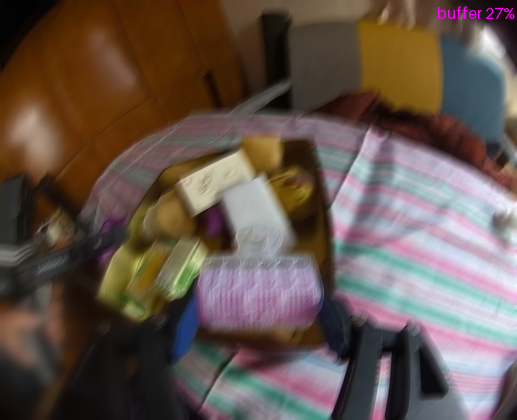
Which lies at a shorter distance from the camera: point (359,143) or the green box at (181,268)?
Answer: green box at (181,268)
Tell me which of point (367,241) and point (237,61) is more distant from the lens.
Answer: point (237,61)
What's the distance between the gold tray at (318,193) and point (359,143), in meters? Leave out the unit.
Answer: 0.214
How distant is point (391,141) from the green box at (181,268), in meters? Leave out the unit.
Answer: 0.445
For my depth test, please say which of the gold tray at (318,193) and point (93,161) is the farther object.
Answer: point (93,161)
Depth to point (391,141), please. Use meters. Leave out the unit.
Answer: 0.321
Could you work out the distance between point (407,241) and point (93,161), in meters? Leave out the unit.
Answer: 1.060
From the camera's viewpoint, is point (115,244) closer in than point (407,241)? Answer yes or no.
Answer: yes
